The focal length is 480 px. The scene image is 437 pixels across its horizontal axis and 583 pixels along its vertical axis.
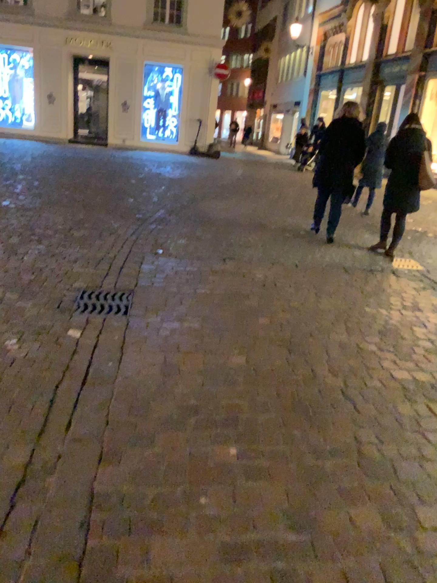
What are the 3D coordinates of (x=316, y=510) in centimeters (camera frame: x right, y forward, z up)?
(35, 171, -80)

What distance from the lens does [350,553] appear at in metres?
1.54

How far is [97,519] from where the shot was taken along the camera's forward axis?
1607mm

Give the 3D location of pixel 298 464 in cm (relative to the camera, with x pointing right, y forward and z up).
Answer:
(32, 193, -72)

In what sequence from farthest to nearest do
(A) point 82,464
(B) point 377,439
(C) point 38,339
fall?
1. (C) point 38,339
2. (B) point 377,439
3. (A) point 82,464

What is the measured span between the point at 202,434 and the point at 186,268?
2423mm

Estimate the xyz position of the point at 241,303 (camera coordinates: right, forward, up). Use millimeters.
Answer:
(179, 3639, -135)

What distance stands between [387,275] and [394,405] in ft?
8.34

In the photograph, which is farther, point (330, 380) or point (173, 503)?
point (330, 380)

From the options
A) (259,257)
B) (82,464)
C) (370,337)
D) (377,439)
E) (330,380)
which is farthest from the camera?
(259,257)

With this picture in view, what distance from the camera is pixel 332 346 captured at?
3037 millimetres

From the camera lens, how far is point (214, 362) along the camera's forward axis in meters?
2.71

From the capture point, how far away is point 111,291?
3.70m

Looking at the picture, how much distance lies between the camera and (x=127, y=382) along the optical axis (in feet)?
8.05

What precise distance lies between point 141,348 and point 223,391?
0.66m

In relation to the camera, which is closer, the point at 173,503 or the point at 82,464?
the point at 173,503

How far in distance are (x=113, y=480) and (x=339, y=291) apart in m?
2.80

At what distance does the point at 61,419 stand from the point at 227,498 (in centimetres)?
84

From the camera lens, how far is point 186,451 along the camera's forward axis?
6.46 feet

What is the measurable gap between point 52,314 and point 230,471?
5.96 ft

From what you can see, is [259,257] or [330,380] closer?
[330,380]

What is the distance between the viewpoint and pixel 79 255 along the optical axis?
14.7 ft

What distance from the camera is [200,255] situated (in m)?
4.78
